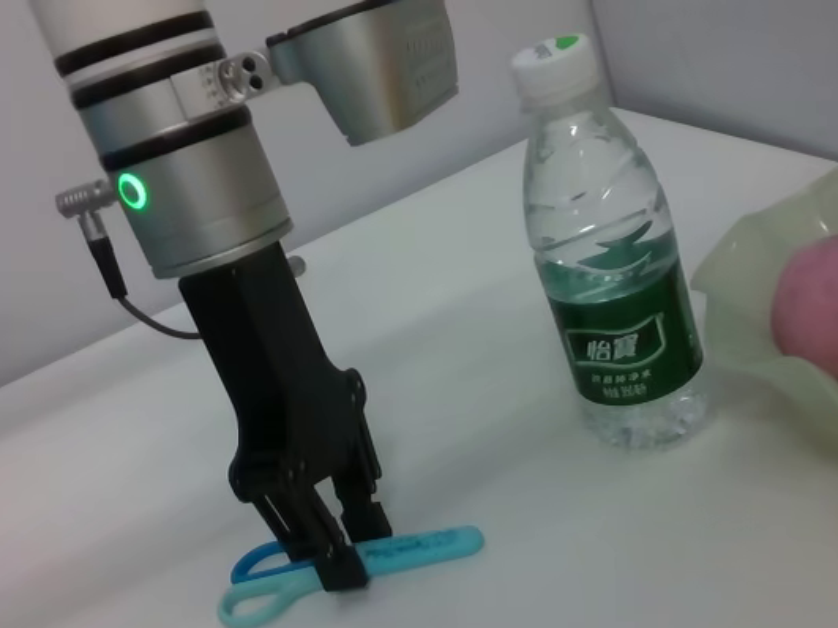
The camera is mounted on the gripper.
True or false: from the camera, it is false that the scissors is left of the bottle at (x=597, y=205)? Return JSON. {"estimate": "false"}
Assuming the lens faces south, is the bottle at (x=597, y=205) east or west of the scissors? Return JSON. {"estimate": "west"}
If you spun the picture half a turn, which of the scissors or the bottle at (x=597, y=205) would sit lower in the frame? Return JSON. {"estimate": "the bottle"}
